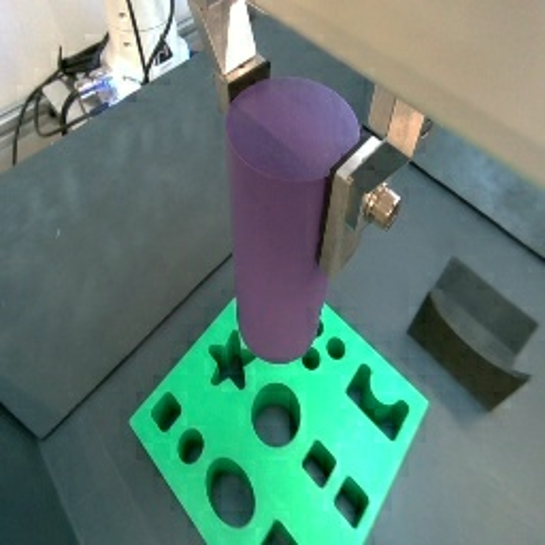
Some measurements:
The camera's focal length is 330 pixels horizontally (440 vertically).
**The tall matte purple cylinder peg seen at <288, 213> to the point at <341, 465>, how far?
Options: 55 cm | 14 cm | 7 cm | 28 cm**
28 cm

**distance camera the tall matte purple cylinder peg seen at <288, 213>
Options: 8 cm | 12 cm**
12 cm

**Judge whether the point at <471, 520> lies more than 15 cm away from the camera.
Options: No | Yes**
Yes

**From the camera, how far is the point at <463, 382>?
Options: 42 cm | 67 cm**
42 cm

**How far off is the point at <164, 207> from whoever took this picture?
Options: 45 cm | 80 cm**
45 cm

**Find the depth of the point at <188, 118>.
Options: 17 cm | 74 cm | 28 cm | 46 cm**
46 cm

